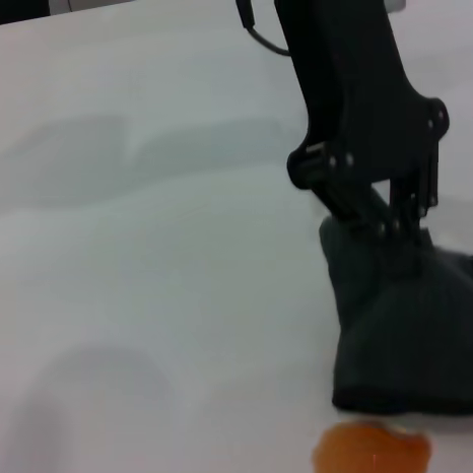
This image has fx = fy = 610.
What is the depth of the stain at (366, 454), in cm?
28.7
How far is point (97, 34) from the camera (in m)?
0.634
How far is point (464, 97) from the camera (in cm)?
49.4
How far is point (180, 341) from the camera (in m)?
0.348
